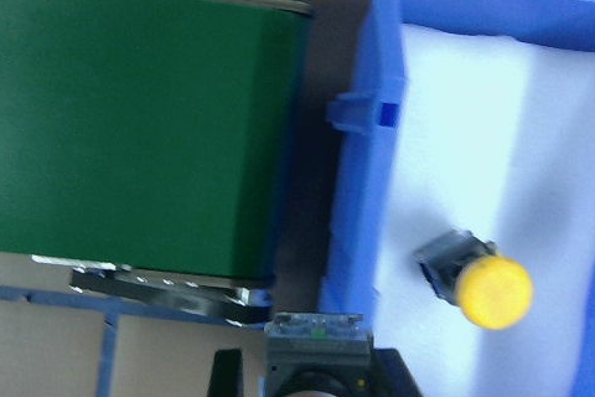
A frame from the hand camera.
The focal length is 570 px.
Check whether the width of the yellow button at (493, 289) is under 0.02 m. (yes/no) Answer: no
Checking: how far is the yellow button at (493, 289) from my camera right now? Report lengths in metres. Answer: 0.313
